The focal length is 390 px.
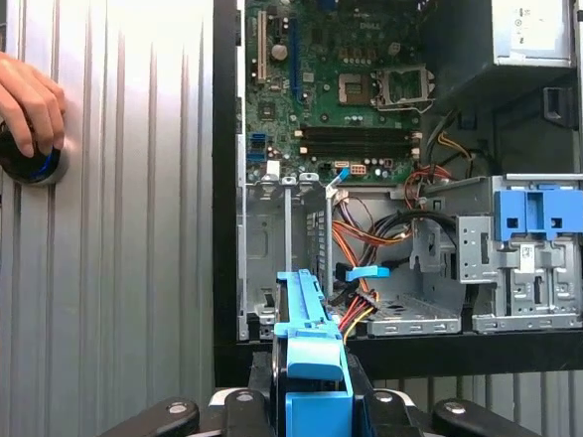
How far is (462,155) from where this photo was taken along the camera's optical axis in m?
0.520

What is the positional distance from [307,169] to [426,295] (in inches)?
8.58

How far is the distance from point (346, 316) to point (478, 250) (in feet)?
0.447

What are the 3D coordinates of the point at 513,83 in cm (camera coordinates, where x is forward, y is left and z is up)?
(41.6, -23.5, 14.2)

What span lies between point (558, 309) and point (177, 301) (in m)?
0.406

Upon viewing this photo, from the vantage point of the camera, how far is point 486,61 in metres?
0.378

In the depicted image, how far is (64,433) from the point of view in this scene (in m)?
0.464

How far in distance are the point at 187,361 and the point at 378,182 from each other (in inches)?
12.90

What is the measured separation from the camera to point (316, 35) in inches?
19.33

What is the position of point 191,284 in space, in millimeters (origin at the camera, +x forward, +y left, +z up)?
(487, 125, -82)

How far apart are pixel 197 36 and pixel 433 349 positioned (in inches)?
17.80

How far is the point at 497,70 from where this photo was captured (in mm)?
377

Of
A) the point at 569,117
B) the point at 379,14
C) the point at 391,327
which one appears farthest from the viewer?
the point at 379,14

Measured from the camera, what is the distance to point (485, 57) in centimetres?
38.0

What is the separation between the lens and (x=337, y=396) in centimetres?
11.7

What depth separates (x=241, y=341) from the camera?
0.322 metres

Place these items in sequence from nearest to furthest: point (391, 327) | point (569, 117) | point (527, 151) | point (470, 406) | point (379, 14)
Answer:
point (470, 406) < point (391, 327) < point (569, 117) < point (527, 151) < point (379, 14)

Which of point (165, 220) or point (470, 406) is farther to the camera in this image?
point (165, 220)

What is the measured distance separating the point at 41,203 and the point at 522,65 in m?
0.546

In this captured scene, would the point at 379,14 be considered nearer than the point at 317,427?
No

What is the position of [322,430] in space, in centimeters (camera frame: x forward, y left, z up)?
(11.5, -0.9, -6.3)

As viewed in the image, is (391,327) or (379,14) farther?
(379,14)

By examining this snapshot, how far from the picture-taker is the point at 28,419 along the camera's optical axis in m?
0.458
